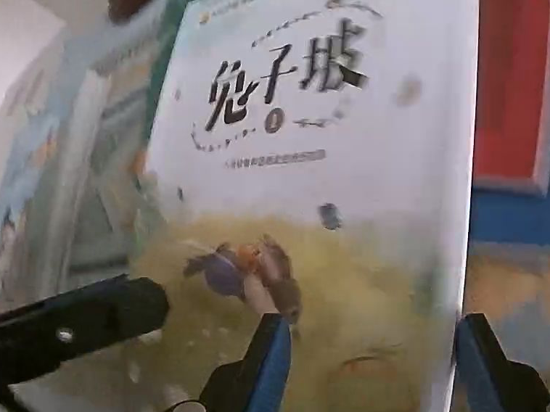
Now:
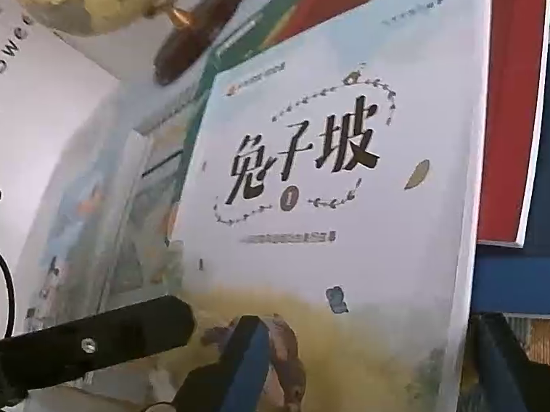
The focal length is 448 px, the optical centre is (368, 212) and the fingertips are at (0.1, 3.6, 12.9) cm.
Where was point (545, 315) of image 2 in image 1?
out of view
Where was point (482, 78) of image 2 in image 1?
[471, 8]
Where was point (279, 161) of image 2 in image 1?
[262, 85]
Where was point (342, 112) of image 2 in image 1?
[326, 34]
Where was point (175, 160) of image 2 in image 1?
[139, 98]
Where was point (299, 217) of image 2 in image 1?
[285, 138]
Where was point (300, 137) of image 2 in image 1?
[283, 60]
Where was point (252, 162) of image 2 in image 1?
[232, 88]
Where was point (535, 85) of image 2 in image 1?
[544, 36]
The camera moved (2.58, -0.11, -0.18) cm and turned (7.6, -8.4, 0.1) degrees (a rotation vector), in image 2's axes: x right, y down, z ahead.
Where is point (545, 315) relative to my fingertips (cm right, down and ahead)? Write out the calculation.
Match in image 1: out of view, so can't triangulate
Estimated depth: about 10.9 cm
Right of the camera: about 4.7 cm
Down from the camera: about 2.7 cm
Offset = (right, down, depth) - fingertips = (4.7, 2.7, 10.9) - (0.1, 3.6, 12.9) = (4.6, -0.9, -2.0) cm
Between the fingers? maybe
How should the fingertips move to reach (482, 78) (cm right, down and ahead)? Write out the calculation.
Match in image 1: (471, 8)
Lens distortion: too large to triangulate
Estimated depth: about 13.5 cm
Right of the camera: about 3.6 cm
Down from the camera: about -4.3 cm
Offset = (right, down, depth) - fingertips = (3.6, -4.3, 13.5) - (0.1, 3.6, 12.9) = (3.5, -7.9, 0.6) cm
Between the fingers? no
